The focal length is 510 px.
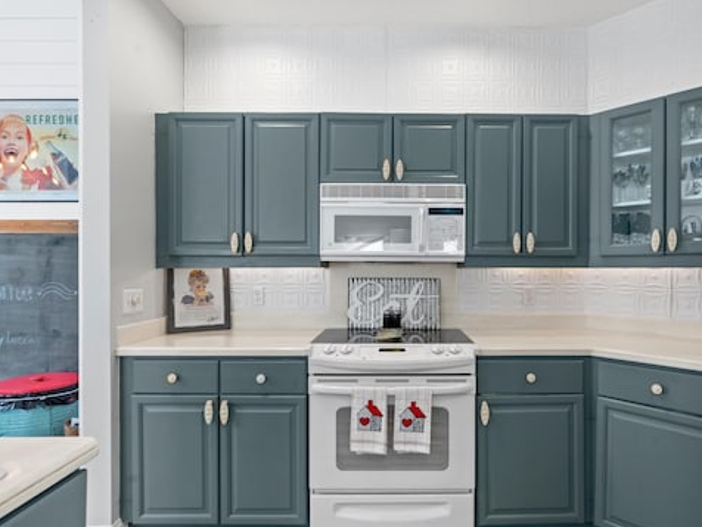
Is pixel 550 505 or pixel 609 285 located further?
pixel 609 285

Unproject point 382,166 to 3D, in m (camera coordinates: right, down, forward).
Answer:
(0.18, -0.53, 2.77)

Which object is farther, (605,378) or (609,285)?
(609,285)

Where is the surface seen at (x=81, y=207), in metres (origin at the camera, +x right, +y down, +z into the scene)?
(-1.21, -0.25, 2.43)

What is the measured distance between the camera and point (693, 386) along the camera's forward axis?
1942 millimetres

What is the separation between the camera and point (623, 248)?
2541 millimetres

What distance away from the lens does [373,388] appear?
2.33 meters

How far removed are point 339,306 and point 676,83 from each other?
2.23 meters

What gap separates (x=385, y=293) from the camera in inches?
121

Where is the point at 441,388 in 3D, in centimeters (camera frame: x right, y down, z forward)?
(42, 58, 231)

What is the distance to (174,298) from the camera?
2960 mm

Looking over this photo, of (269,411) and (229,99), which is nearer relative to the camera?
(269,411)

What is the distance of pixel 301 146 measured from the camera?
9.23 ft

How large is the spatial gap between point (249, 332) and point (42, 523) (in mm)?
2066

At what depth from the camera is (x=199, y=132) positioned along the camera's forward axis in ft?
9.32

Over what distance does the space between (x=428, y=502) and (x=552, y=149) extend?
193 cm

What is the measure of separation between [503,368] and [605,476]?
0.69 m

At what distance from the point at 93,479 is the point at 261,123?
1.92 metres

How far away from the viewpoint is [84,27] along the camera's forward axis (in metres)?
2.46

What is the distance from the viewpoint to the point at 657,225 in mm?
2386

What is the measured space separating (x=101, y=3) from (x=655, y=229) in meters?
2.81
